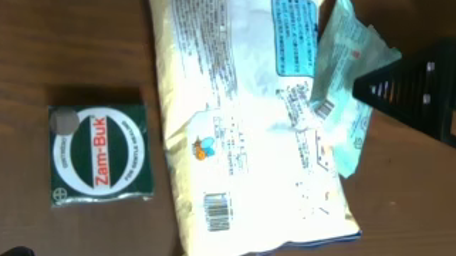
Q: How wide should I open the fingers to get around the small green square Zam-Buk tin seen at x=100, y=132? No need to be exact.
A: Approx. 2 in.
